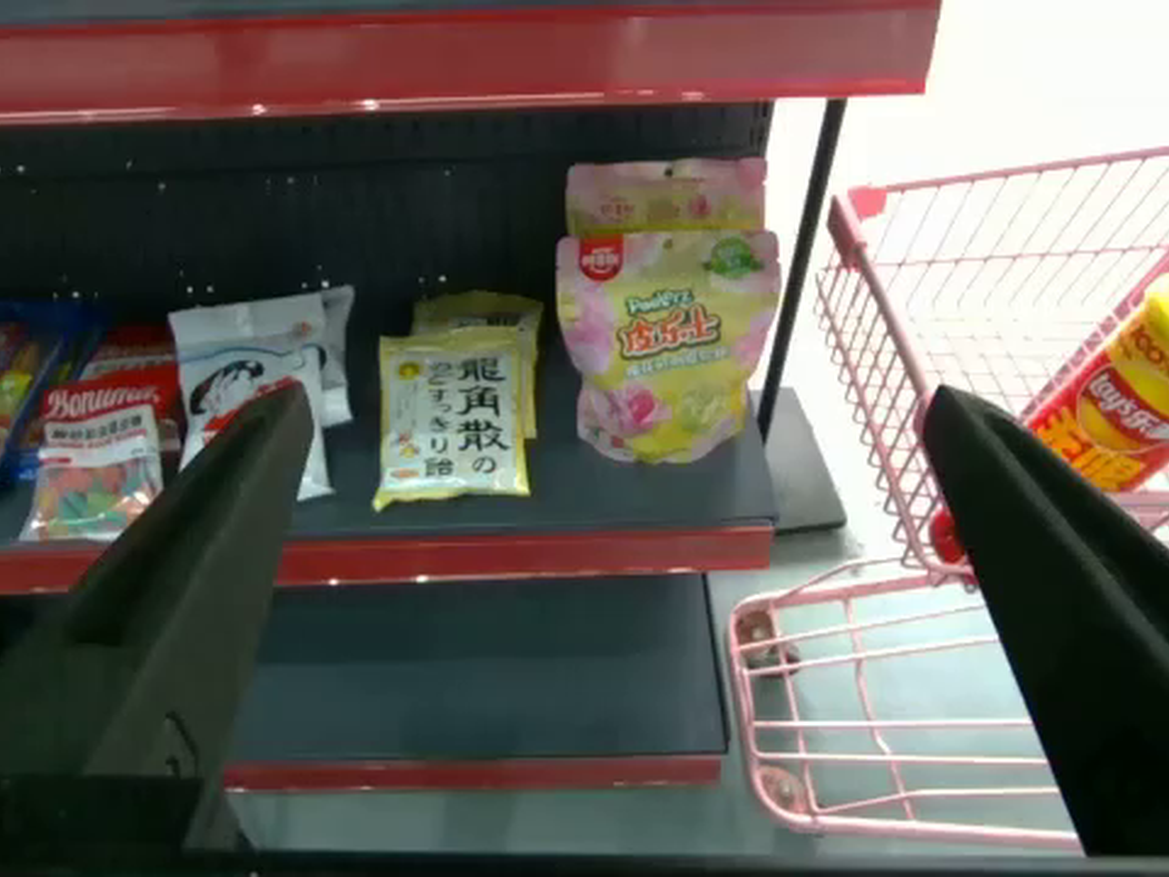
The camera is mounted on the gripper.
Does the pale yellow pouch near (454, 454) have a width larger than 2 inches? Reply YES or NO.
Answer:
YES
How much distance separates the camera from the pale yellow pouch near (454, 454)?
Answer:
Close to 26.8 inches.
